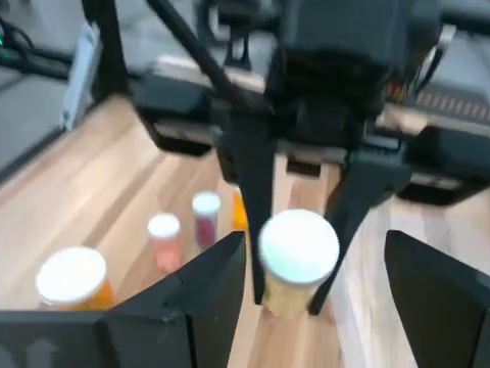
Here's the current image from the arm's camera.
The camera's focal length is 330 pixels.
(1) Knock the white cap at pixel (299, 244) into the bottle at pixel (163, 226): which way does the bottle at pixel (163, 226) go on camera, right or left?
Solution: left
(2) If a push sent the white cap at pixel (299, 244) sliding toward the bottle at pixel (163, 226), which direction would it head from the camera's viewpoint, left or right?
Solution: left
